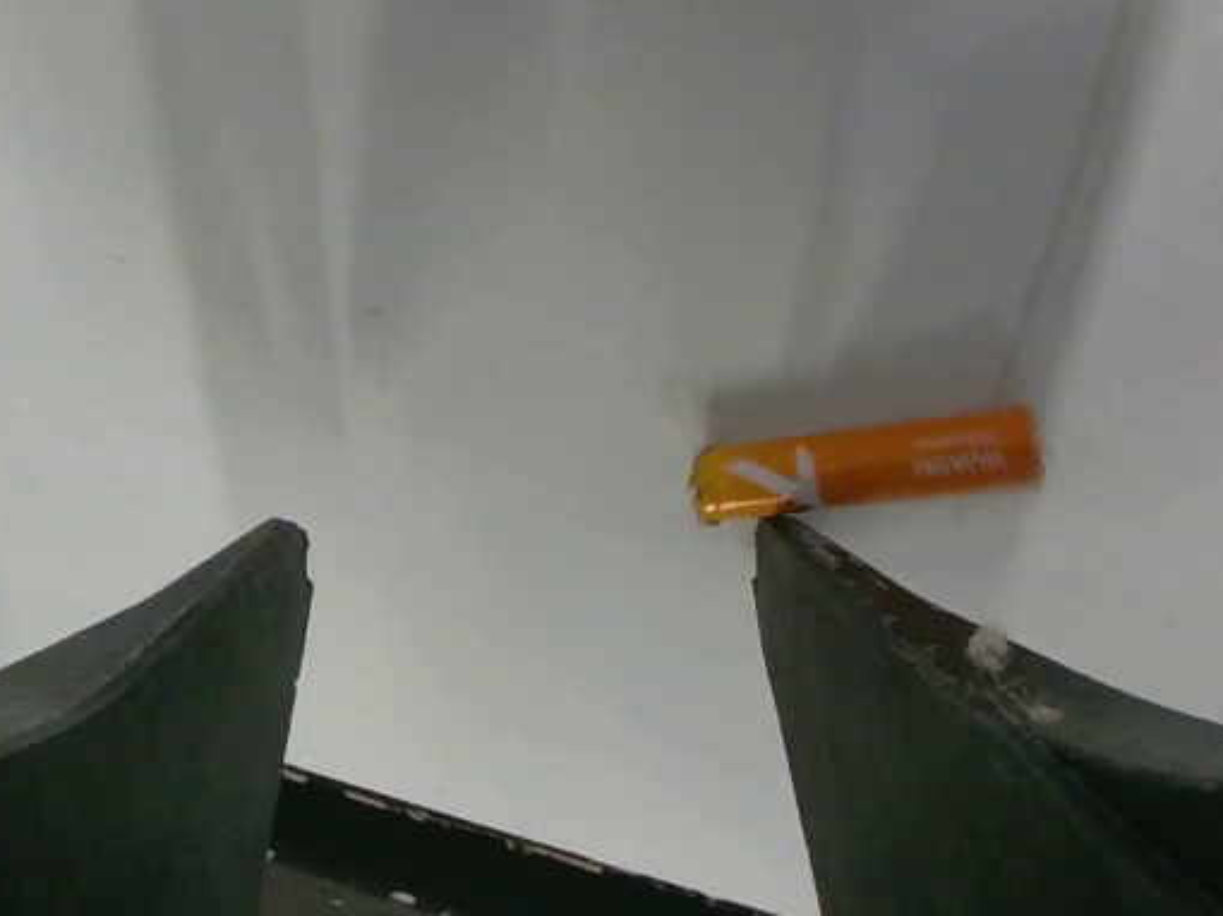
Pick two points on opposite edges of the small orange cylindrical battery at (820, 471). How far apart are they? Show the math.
True size ≈ 4.5 cm
Endpoints: (694, 488), (1039, 443)
Size in pixels = √((1039 - 694)² + (488 - 443)²) = 348 px
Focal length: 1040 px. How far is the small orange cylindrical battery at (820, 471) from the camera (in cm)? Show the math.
Depth = focal length × true size / size in pixels = 1040 × 4.5 / 348 = 13.4 cm
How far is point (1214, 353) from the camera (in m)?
0.119
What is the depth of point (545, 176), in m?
0.136
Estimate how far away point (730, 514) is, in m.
0.146
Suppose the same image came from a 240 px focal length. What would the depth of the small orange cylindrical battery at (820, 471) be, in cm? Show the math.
Depth = focal length × true size / size in pixels = 240 × 4.5 / 348 = 3.1 cm
